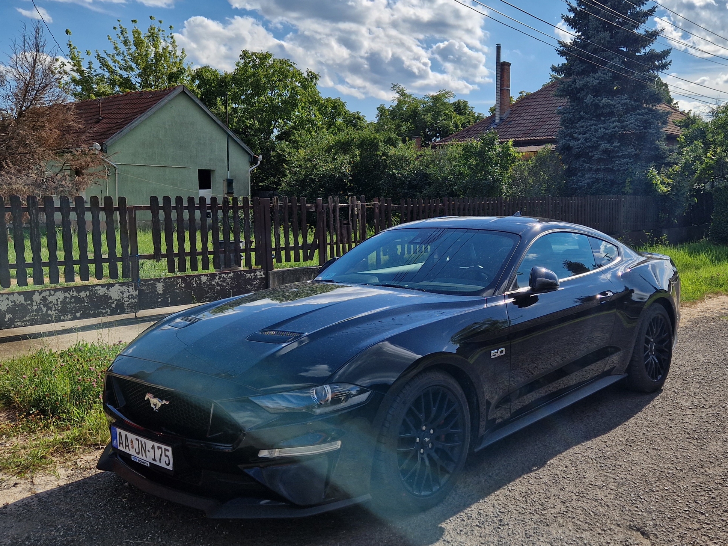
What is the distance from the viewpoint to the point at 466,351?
3.47 metres

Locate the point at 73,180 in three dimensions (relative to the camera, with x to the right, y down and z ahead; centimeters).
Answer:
(-923, -295, 2149)

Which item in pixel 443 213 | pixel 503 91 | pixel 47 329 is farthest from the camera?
pixel 503 91

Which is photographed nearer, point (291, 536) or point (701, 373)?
point (291, 536)

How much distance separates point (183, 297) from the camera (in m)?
9.29

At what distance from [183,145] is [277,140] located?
17.1 meters

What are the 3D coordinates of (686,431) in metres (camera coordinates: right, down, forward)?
(2.25, 1.10, 4.35)

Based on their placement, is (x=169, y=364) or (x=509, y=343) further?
(x=509, y=343)

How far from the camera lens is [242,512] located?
2809 millimetres

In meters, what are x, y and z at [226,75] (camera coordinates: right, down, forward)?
(-9.84, -14.22, 48.12)

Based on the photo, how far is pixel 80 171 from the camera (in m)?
22.3

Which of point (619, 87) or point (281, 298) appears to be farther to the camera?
point (619, 87)

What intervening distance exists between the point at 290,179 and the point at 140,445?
74.3ft

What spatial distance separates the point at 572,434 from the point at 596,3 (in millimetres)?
20410

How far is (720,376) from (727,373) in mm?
151

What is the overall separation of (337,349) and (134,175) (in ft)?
99.8

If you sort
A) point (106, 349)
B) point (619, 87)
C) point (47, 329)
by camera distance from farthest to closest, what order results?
point (619, 87) > point (47, 329) > point (106, 349)

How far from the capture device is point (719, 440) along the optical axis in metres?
4.15

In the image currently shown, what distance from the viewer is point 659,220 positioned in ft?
67.0

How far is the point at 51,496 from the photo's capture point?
3609mm

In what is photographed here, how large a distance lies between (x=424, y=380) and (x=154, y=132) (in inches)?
1219

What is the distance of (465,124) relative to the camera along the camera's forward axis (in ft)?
195

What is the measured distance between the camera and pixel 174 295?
9.17 meters
